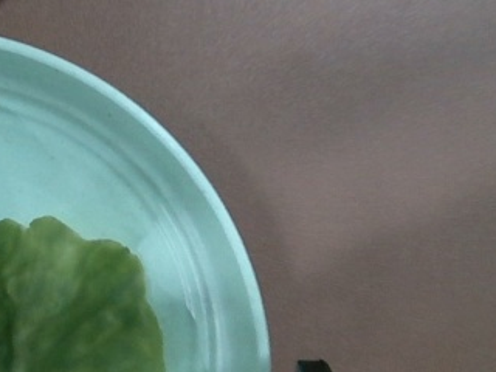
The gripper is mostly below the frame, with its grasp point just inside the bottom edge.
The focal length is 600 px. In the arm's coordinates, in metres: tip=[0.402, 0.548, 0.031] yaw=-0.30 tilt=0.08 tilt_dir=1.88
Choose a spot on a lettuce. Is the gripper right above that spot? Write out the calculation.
Lettuce: pixel (11, 351)
Going straight down, the gripper lands at: (129, 336)
Offset right in the picture ≈ -0.038 m
Offset up in the picture ≈ -0.005 m
Picture right, in the arm's axes = (cos(yaw), sin(yaw)) = (cos(-0.30), sin(-0.30)) = (0.955, -0.296)
Picture up, in the arm's axes = (-sin(yaw), cos(yaw)) = (0.296, 0.955)
Move = offset right · picture right + offset up · picture up = -0.038 · (0.955, -0.296) + (-0.005) · (0.296, 0.955) = (-0.038, 0.006) m
Target = tip + move = (0.402, 0.548) + (-0.038, 0.006) = (0.364, 0.554) m
Distance to move = √((-0.038)² + 0.006²) = 0.038 m
Lined up (within 0.02 m)? 0.038 ≥ 0.02, so no
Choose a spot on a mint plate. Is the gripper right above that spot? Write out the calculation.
Mint plate: pixel (202, 241)
Going straight down, the gripper lands at: (129, 336)
Offset right in the picture ≈ 0.023 m
Offset up in the picture ≈ 0.030 m
Picture right, in the arm's axes = (cos(yaw), sin(yaw)) = (cos(-0.30), sin(-0.30)) = (0.955, -0.296)
Picture up, in the arm's axes = (-sin(yaw), cos(yaw)) = (0.296, 0.955)
Move = offset right · picture right + offset up · picture up = 0.023 · (0.955, -0.296) + 0.030 · (0.296, 0.955) = (0.031, 0.022) m
Target = tip + move = (0.402, 0.548) + (0.031, 0.022) = (0.433, 0.570) m
Distance to move = √(0.031² + 0.022²) = 0.038 m
Lined up (within 0.02 m)? 0.038 ≥ 0.02, so no
